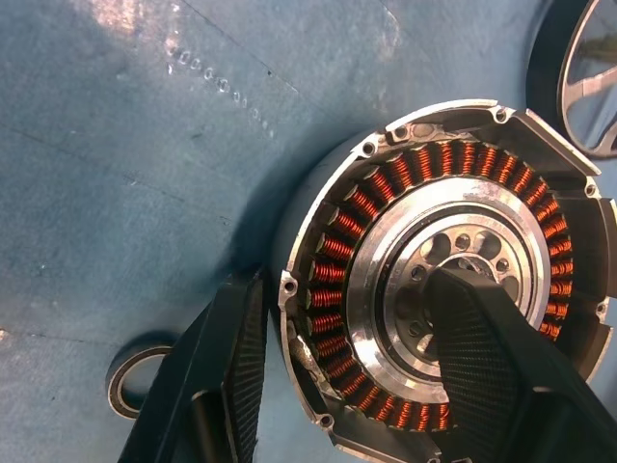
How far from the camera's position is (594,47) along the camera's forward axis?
0.134 m

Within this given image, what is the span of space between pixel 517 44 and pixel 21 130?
0.152 meters

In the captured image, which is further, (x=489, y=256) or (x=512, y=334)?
(x=489, y=256)

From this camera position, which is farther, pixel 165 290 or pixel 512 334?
pixel 165 290

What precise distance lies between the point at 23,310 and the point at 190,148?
5.0cm

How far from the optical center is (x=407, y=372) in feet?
0.343

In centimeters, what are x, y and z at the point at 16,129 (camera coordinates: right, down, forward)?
(-5.5, -2.0, 7.2)

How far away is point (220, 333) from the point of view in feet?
0.230

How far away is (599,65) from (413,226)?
10.7 centimetres

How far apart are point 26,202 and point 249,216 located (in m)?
0.049

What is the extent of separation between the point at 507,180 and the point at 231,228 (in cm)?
7.4

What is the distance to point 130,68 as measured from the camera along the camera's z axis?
8.0 centimetres

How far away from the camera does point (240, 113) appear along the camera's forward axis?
9.4cm

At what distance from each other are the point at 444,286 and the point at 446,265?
0.59 inches

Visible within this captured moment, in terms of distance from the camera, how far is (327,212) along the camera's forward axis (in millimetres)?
94

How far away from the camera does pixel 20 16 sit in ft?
0.224

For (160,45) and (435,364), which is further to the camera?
(435,364)

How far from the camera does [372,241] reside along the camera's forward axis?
0.095 metres

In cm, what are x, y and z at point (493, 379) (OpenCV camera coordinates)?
(3.4, 2.6, 6.8)

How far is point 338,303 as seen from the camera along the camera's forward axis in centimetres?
9.7

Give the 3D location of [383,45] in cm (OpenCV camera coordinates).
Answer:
(2.2, -5.3, 10.8)
